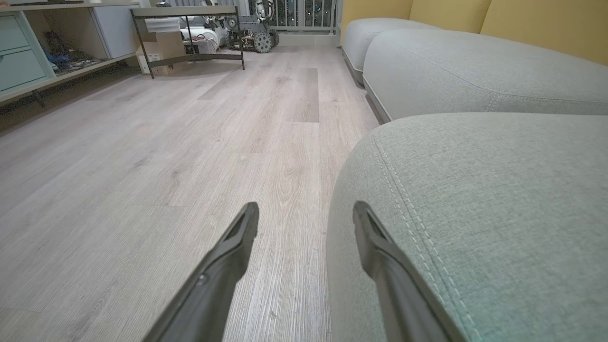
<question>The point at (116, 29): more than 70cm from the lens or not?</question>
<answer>Yes</answer>
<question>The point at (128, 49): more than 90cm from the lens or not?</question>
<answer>Yes</answer>
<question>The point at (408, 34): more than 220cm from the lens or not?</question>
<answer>No</answer>
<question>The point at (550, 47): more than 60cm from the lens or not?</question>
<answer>Yes</answer>
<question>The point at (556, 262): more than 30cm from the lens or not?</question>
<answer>No</answer>
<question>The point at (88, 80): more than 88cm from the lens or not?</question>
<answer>Yes</answer>
